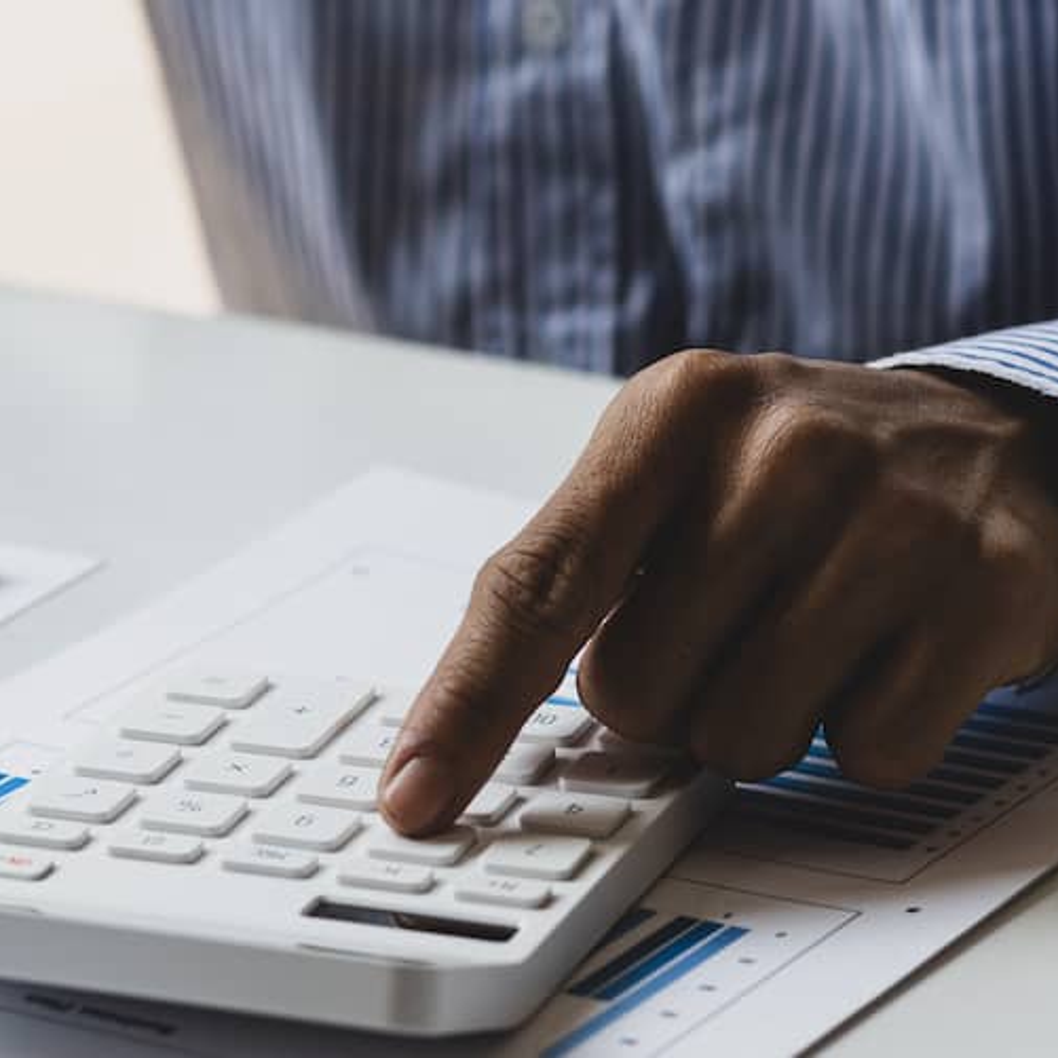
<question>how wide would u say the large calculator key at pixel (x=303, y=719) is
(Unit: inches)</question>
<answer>0.5in</answer>
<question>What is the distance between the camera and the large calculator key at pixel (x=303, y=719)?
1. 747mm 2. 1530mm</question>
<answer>1</answer>
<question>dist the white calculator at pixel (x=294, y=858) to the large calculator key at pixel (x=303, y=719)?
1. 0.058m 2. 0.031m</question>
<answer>1</answer>
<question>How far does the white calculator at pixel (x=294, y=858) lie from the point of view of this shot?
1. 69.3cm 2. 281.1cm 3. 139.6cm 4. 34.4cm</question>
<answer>1</answer>
